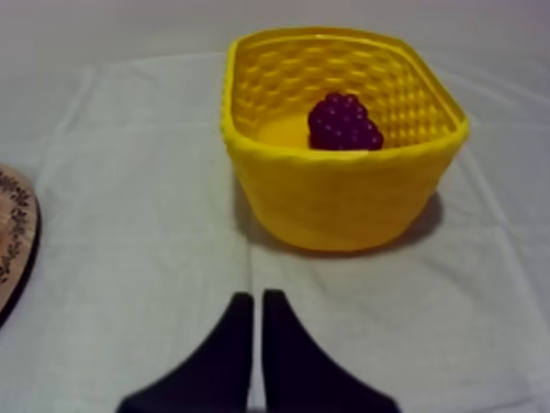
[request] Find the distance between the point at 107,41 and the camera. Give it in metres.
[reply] 0.58 m.
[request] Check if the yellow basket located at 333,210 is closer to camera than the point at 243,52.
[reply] yes
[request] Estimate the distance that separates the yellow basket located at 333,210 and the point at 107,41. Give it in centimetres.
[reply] I'd say 48 cm.
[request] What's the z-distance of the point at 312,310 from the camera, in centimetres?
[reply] Roughly 30 cm.
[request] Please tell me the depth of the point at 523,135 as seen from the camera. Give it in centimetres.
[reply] 45 cm or so.
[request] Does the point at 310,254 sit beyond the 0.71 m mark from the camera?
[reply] no
